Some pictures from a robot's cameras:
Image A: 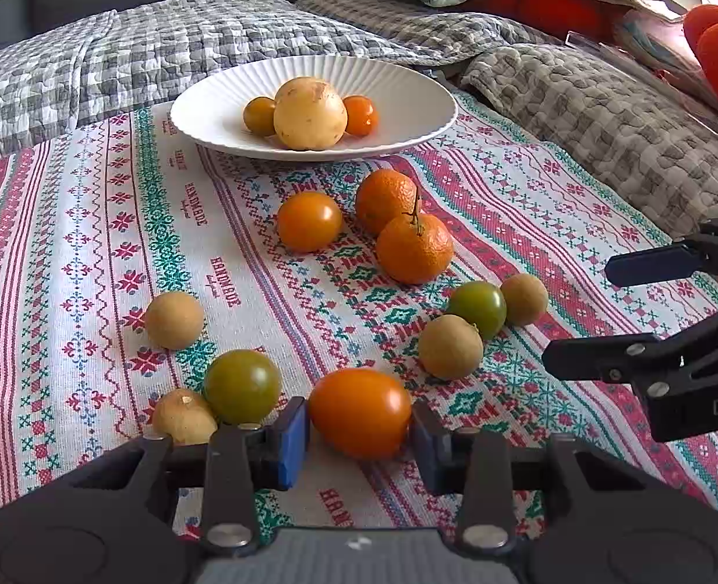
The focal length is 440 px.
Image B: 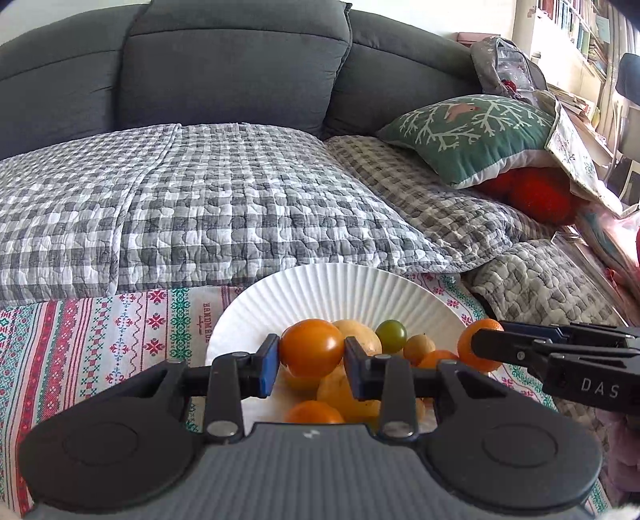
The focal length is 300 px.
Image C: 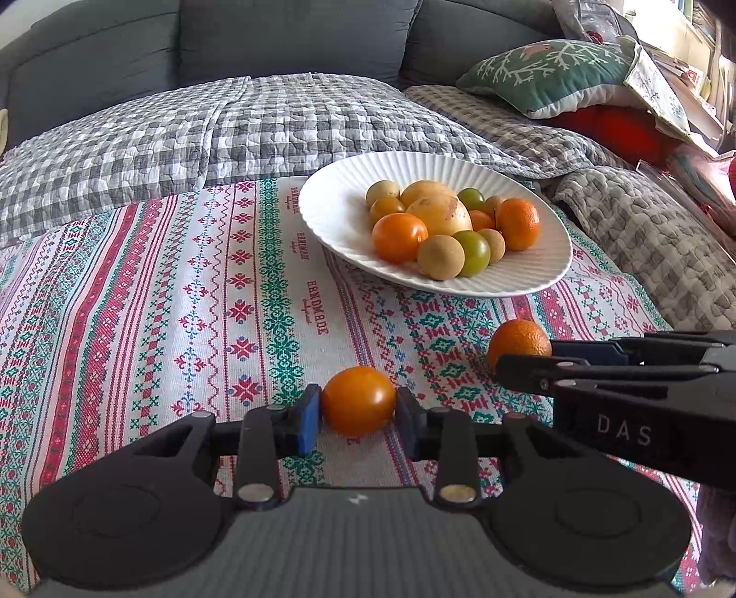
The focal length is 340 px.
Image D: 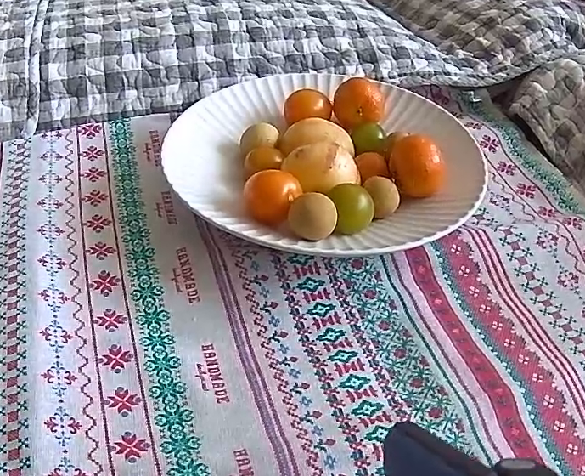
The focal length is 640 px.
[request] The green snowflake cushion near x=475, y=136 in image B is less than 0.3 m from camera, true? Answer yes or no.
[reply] no
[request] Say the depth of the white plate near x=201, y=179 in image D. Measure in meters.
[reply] 0.403 m
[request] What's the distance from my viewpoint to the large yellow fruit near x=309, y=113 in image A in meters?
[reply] 0.271 m
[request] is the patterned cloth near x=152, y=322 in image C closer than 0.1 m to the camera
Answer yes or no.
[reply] no
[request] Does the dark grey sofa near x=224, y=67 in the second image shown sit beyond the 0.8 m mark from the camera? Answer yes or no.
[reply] no
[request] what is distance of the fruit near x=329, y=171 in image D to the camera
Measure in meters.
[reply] 0.377 m
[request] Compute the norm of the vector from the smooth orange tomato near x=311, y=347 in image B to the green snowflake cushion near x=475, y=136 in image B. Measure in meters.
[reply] 0.446 m
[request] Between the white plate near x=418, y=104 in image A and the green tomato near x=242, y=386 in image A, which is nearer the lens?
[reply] the green tomato
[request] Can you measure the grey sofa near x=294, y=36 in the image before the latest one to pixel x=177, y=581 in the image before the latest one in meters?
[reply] 0.881 m
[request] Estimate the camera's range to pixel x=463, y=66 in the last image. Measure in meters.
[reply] 0.544 m
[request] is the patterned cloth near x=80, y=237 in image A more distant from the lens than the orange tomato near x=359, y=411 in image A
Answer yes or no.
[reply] yes
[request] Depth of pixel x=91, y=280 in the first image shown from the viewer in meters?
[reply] 0.207 m
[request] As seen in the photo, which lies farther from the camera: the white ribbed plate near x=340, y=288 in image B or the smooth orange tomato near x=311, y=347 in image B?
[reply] the white ribbed plate
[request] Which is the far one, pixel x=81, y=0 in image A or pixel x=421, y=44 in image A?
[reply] pixel x=81, y=0 in image A
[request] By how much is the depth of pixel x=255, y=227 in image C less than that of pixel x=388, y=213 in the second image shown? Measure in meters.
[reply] 0.089 m
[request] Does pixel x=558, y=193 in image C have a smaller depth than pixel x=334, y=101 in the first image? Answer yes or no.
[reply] no
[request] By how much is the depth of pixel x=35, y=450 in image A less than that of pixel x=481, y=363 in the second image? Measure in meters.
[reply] 0.026 m
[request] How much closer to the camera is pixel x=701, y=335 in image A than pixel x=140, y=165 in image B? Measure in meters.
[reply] 0.258 m
